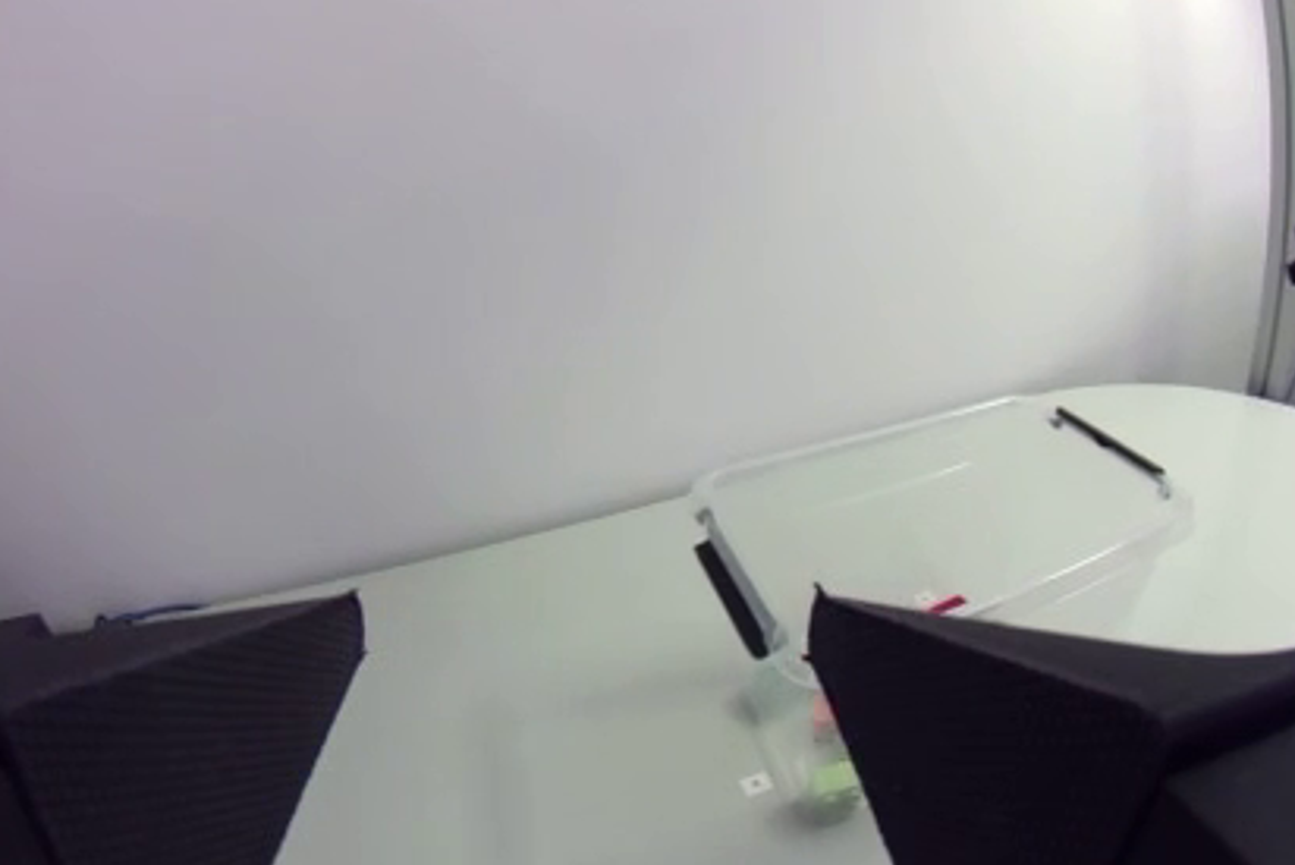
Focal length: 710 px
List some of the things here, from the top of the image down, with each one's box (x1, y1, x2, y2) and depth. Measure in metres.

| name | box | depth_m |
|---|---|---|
| clear plastic storage box | [695, 399, 1191, 818] | 0.478 |
| green object | [808, 758, 861, 802] | 0.369 |

